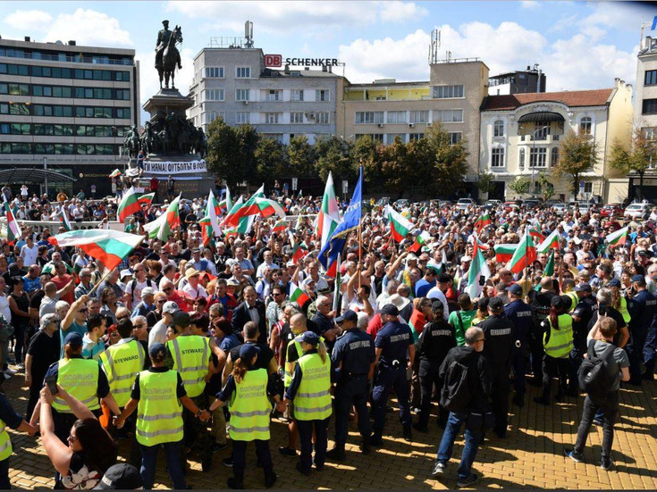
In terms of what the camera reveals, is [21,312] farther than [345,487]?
Yes

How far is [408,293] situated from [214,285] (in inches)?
115

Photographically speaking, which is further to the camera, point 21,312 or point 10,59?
point 10,59

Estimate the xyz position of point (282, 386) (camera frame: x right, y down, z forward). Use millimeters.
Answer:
(-552, 1663, 7057)

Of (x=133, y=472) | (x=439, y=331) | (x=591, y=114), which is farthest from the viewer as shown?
(x=591, y=114)

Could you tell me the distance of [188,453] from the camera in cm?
677

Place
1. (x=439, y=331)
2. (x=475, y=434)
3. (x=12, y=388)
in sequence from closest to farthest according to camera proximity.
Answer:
(x=475, y=434) → (x=439, y=331) → (x=12, y=388)

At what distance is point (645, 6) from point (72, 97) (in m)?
76.4

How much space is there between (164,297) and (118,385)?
2.14m

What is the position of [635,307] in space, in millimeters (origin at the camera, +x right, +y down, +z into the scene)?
(4767, 960, 9518)

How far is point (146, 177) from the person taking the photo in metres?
31.1

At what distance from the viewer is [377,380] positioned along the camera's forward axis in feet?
23.7

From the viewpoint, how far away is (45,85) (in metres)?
68.7

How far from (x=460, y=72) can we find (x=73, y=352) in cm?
6552

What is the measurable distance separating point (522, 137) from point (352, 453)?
61.9 meters

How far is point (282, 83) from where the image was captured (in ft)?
224

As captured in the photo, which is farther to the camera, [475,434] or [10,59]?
[10,59]

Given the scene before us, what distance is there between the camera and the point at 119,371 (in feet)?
19.6

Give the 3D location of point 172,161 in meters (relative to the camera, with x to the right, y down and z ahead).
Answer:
(-8.37, -4.55, 31.61)

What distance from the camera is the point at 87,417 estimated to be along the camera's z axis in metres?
4.19

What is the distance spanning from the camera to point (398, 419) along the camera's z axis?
325 inches

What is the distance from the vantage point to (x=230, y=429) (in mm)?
5989

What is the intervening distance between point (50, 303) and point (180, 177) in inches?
953
